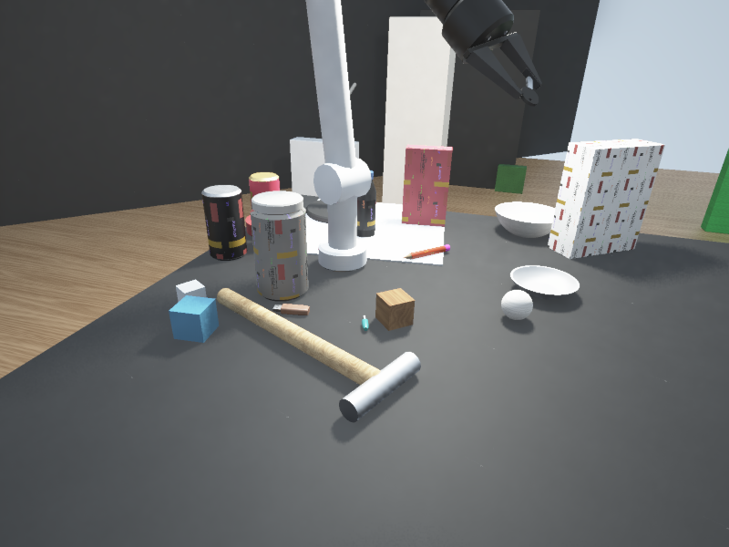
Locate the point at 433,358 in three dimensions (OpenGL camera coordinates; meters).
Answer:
(0.085, -0.106, -0.575)

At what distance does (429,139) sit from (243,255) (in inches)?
87.08

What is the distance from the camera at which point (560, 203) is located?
864 millimetres

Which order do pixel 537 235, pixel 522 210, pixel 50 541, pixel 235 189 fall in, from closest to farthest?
pixel 50 541, pixel 235 189, pixel 537 235, pixel 522 210

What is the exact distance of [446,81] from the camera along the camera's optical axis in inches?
104.54

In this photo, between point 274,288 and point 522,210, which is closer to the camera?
point 274,288

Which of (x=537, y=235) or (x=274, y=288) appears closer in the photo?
(x=274, y=288)

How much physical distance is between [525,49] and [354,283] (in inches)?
16.02

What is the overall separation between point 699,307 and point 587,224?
0.222 metres

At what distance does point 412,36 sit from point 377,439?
2.642 m

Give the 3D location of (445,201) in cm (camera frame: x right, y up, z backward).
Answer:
(17.0, 15.1, -97.5)

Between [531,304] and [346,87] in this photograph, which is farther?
[346,87]

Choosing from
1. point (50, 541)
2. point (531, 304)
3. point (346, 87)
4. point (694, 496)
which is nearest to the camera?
point (50, 541)

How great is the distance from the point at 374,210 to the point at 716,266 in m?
0.639

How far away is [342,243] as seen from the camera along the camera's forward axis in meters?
0.779

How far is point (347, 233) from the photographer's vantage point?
2.536 ft

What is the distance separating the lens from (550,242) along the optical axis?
0.903 m

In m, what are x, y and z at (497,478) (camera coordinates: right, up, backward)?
(0.119, -0.184, -0.415)

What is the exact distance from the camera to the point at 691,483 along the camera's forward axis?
41.4cm

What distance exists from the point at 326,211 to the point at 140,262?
1.777 metres

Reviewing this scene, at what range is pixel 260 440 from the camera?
17.68 inches

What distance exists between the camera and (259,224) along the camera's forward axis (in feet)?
2.113

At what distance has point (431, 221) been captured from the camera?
3.276 feet
